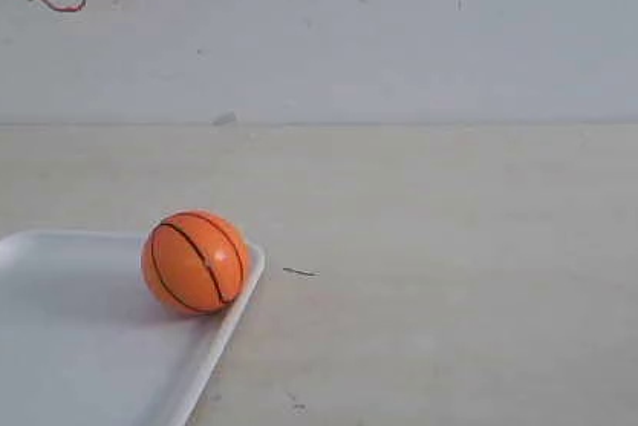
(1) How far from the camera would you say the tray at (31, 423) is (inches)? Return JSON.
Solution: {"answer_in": 15.0}
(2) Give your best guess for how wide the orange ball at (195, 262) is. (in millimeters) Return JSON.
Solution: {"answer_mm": 61}
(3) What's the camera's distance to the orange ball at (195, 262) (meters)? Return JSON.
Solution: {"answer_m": 0.412}
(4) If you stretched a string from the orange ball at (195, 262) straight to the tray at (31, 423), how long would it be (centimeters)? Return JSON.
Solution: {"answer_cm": 11.5}
